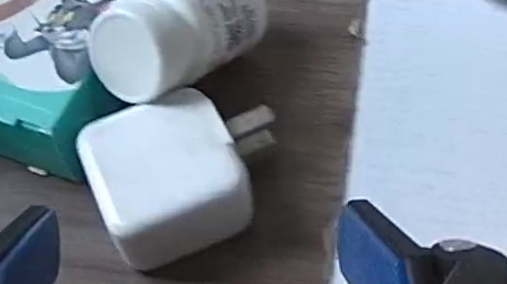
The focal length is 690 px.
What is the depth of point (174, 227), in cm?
17.9
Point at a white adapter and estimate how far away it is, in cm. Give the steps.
Pixel: (165, 165)
Opposite edges: (160, 98), (218, 241)
Apparent size = √((218 − 160)² + (241 − 98)²) = 154 px
Actual size ≈ 4.4 cm
Distance from the camera = focal length × actual size / apparent size = 690 × 4.4 / 154 = 19.7 cm
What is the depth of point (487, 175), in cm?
19.6
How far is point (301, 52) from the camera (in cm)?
23.9
